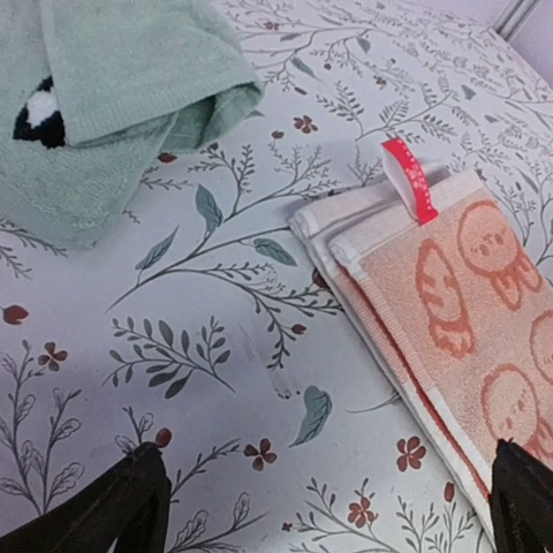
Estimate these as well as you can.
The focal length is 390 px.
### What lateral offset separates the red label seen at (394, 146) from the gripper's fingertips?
Right 1.3 in.

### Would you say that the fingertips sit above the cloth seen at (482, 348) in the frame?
No.

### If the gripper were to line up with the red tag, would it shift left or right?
Right.

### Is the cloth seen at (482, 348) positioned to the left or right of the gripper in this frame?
Right.

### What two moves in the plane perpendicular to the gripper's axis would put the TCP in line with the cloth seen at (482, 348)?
Right 3.1 in, down 1.2 in.

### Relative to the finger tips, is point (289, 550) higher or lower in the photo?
Lower.

